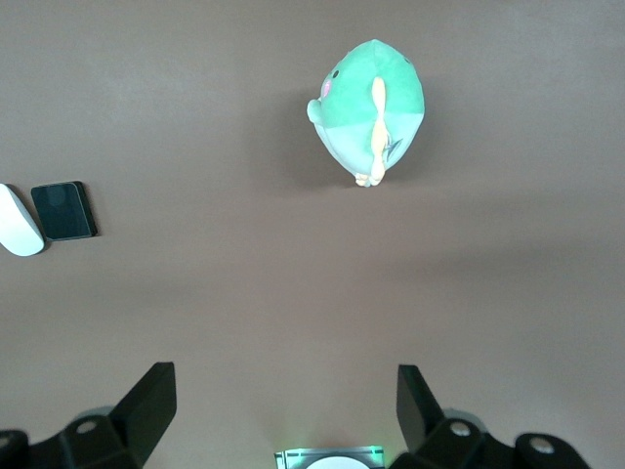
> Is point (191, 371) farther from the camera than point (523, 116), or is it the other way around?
Point (191, 371)
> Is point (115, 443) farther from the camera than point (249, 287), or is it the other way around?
Point (249, 287)
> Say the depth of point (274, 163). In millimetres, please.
541 mm
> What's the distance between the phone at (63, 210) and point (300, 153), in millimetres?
363 mm
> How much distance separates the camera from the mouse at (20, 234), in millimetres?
565 mm
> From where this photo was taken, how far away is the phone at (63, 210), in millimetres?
559 mm
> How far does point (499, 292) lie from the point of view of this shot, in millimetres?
589 mm
